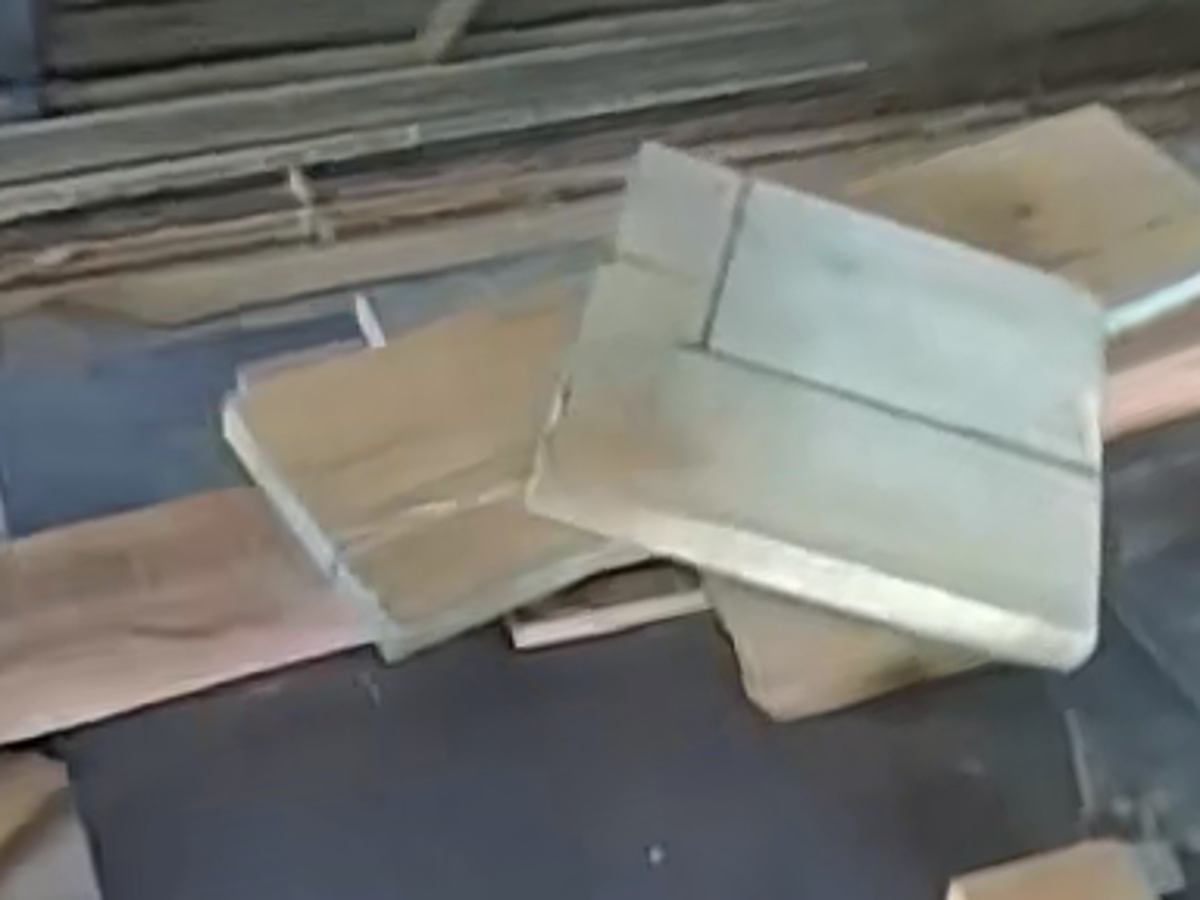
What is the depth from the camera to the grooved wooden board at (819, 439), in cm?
58.3
